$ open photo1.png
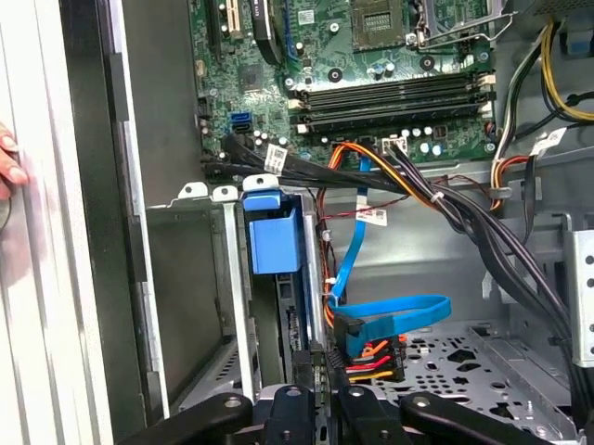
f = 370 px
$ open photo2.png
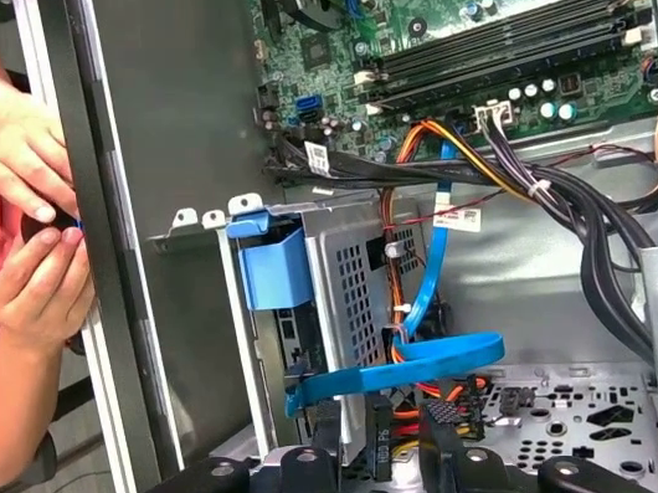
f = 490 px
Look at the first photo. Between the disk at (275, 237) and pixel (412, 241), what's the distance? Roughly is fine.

19 cm

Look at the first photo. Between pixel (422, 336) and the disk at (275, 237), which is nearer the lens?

The disk at (275, 237)

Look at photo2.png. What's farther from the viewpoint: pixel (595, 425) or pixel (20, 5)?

Pixel (20, 5)

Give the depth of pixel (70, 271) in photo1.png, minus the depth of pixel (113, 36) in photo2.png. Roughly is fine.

14 cm

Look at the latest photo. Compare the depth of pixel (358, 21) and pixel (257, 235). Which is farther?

Pixel (358, 21)

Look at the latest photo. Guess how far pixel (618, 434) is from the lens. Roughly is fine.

23 cm

